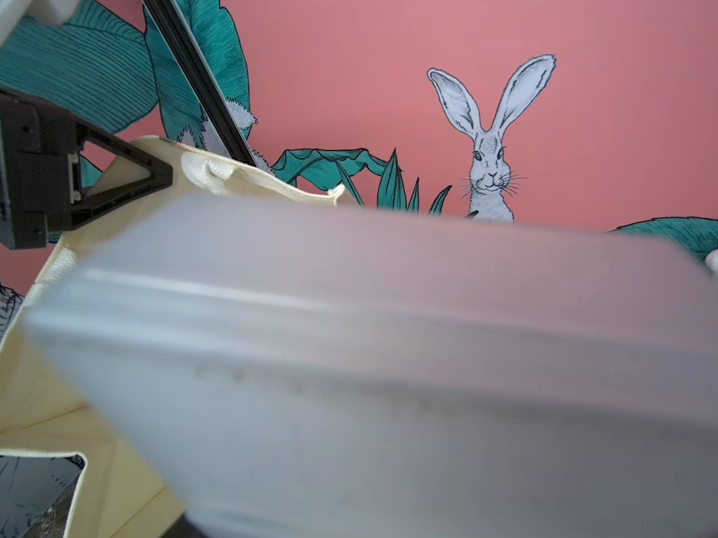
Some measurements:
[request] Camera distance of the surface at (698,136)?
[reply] 351 mm.
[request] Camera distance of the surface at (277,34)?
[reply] 542 mm.
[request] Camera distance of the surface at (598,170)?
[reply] 426 mm.
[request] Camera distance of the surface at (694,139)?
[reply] 355 mm.
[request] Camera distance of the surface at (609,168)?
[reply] 417 mm.
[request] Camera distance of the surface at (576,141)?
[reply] 419 mm.
